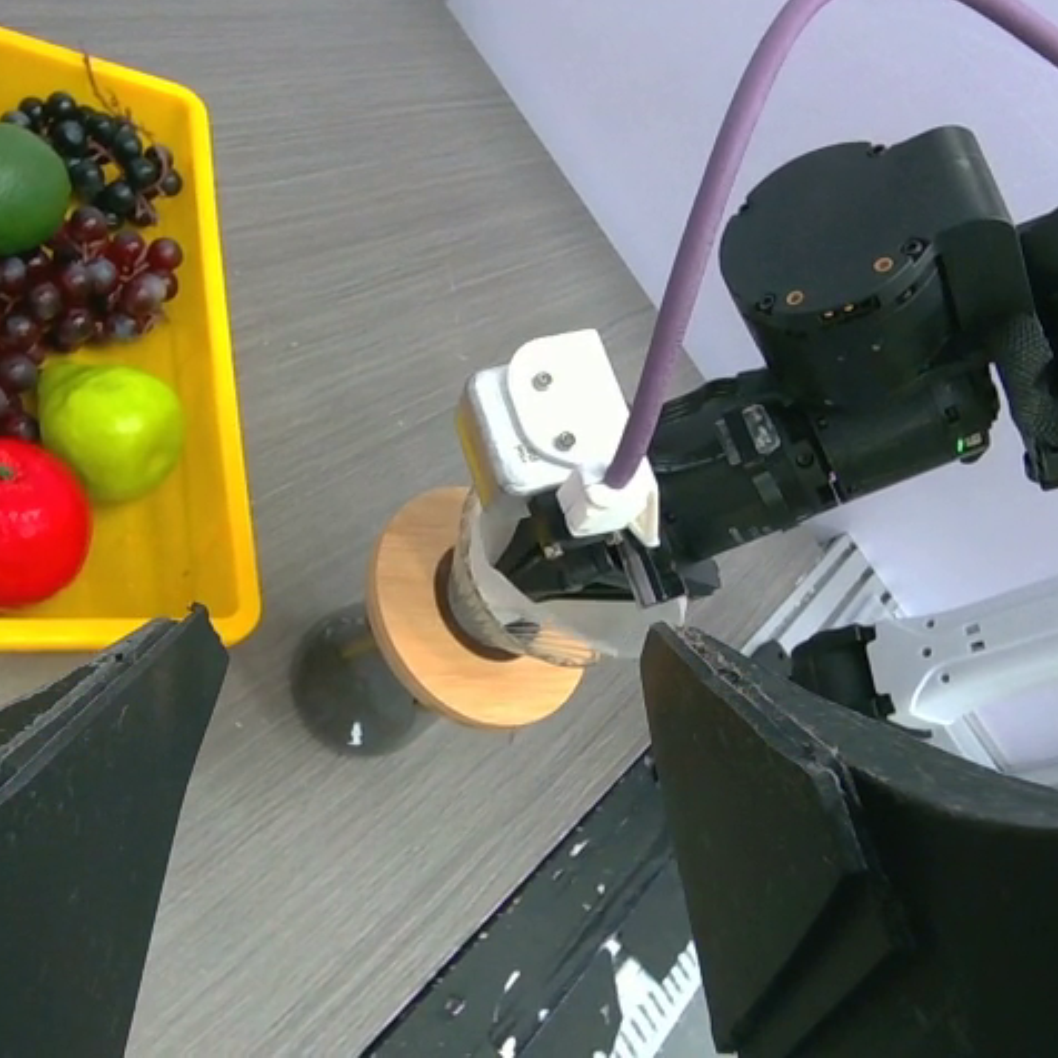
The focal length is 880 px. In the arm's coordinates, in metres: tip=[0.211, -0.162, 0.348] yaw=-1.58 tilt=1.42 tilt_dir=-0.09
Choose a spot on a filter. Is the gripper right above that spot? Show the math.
Filter: at (619, 639)
Going straight down, the gripper lands at: (66, 883)
Error right in the image ≈ 0.152 m
Error up in the image ≈ 0.075 m
Image right, in the arm's axes = (cos(yaw), sin(yaw)) = (cos(-1.58), sin(-1.58)) = (-0.009, -1.000)
Image up, in the arm's axes = (-sin(yaw), cos(yaw)) = (1.000, -0.009)
Move = error right × image right + error up × image up = 0.152 × (-0.009, -1.000) + 0.075 × (1.000, -0.009) = (0.074, -0.153) m
Goal = tip + move = (0.211, -0.162) + (0.074, -0.153) = (0.285, -0.315) m
Length of the move = √(0.074² + (-0.153)²) = 0.170 m
Lined up (within 0.02 m)? 0.170 ≥ 0.02, so no
